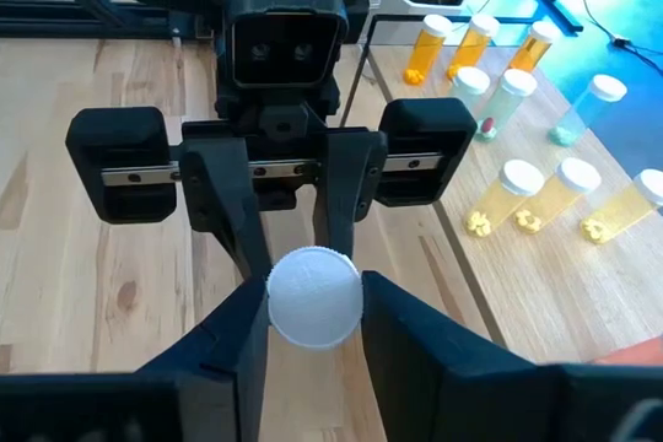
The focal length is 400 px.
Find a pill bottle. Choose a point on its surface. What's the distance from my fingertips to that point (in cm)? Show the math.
Where the fingertips would meet: at (316, 289), depth ≈ 10.9 cm
Pill bottle: at (517, 184), depth ≈ 25.5 cm
Ahead = object depth - fingertip depth = 25.5 - 10.9 = 14.6 cm
Right of the fingertips ≈ 14.4 cm
Down from the fingertips ≈ -4.2 cm
Total distance = √(ahead² + right² + down²) = √(14.6² + 14.4² + (-4.2)²) = 20.9 cm
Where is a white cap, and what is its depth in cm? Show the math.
Position in the image: (314, 286)
Edge pixels: (314, 247), (314, 349)
Size in pixels = 349 - 247 = 102 px
True size ≈ 2.6 cm
Distance from the camera = focal length × true size / size in pixels = 400 × 2.6 / 102 = 10.2 cm
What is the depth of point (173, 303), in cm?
39.6
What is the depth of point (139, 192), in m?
0.201
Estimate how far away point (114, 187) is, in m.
0.196
